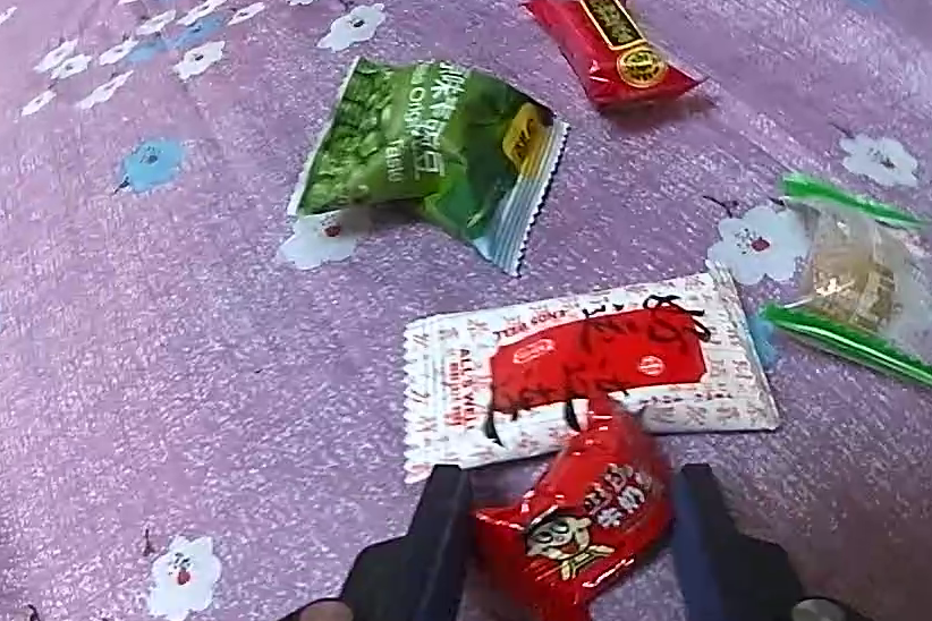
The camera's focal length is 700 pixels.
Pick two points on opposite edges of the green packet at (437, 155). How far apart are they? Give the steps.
True size ≈ 6.1 cm
Edge pixels: (325, 125), (547, 186)
Apparent size = √((547 − 325)² + (186 − 125)²) = 230 px
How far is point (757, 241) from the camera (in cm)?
16.6
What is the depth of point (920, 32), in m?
0.21
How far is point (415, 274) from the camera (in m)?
0.17
